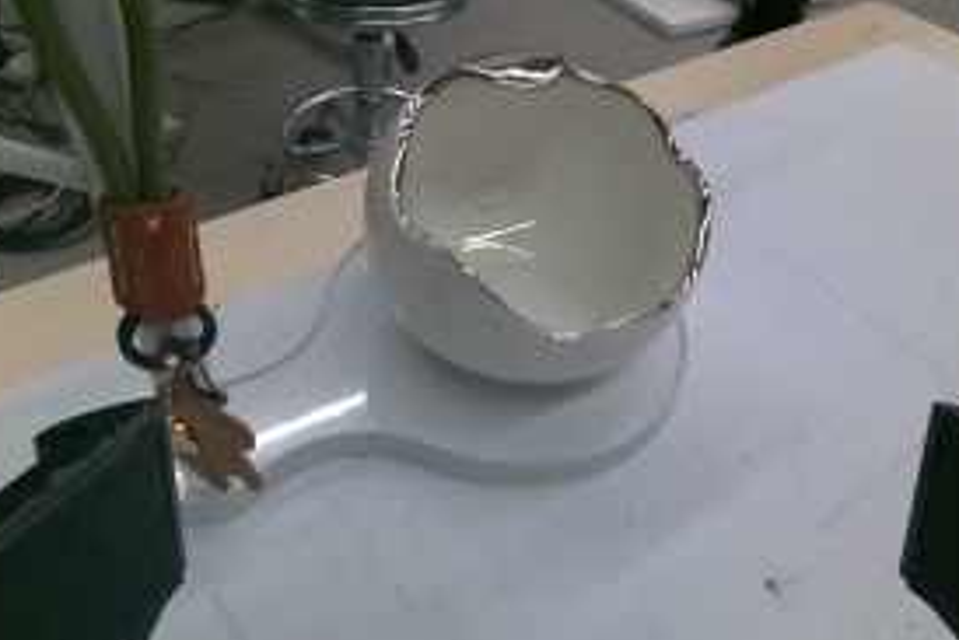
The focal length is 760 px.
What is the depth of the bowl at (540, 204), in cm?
31.5
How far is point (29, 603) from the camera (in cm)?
6.3
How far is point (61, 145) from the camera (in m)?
1.469
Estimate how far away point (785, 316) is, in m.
0.389
